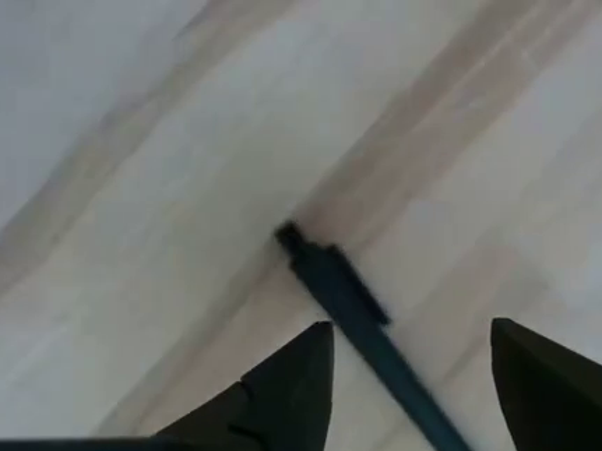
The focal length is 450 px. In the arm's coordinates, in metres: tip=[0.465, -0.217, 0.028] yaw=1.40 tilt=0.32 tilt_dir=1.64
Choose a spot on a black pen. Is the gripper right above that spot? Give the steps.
Black pen: pixel (352, 310)
Spot straight below the gripper: (378, 302)
Gap right in the image ≈ -0.008 m
Gap up in the image ≈ -0.001 m
Image right, in the arm's axes = (cos(yaw), sin(yaw)) = (cos(1.40), sin(1.40)) = (0.170, 0.985)
Image up, in the arm's axes = (-sin(yaw), cos(yaw)) = (-0.985, 0.170)
Move = gap right × image right + gap up × image up = -0.008 × (0.170, 0.985) + (-0.001) × (-0.985, 0.170) = (0.000, -0.008) m
New position = tip + move = (0.465, -0.217) + (0.000, -0.008) = (0.465, -0.225) m
Length of the move = √(0.000² + (-0.008)²) = 0.008 m
Lined up (within 0.02 m)? 0.008 < 0.02, so yes
